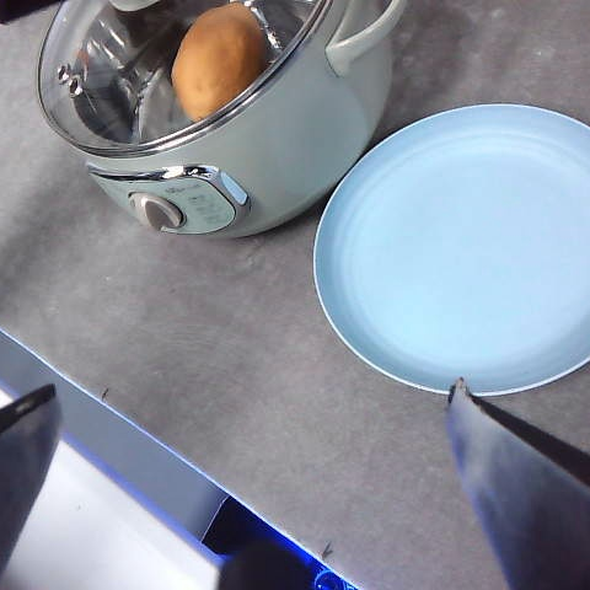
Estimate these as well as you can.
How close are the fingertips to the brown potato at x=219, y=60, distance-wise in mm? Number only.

328

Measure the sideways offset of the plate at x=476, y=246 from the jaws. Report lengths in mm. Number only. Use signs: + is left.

-146

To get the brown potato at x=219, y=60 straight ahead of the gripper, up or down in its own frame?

up

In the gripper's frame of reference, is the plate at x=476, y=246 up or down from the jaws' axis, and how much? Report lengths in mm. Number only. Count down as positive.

+31

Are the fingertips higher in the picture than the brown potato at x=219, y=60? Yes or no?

no

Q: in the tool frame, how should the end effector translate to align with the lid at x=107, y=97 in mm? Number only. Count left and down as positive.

(+119, -57)

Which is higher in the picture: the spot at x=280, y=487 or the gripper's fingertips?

the gripper's fingertips

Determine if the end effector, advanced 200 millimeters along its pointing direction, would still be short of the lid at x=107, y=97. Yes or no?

yes

